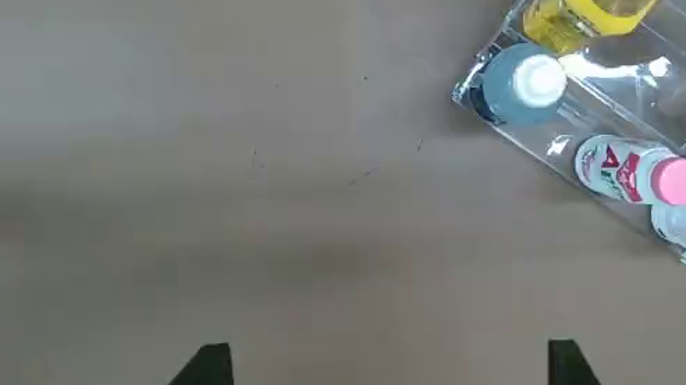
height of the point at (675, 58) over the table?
approximately 0.101 m
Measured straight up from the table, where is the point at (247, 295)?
approximately 0.000 m
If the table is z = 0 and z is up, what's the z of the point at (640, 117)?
approximately 0.077 m
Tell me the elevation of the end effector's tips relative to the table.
approximately 0.478 m
